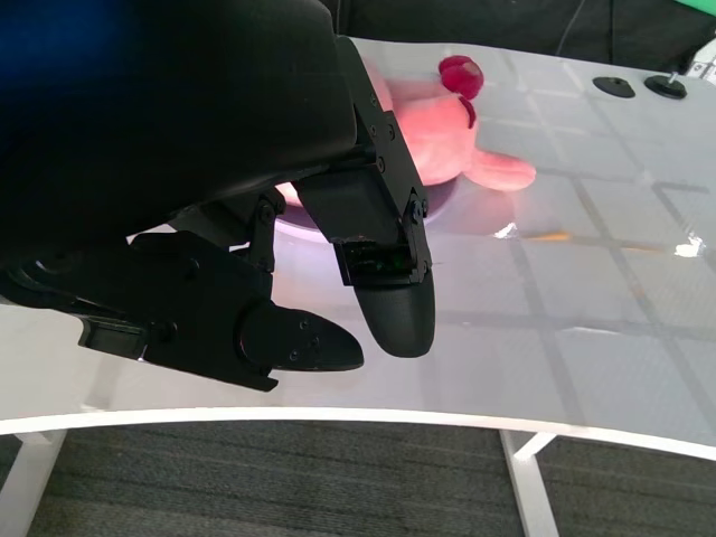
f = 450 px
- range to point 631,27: 87 cm
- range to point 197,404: 23 cm
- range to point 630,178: 45 cm
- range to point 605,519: 94 cm
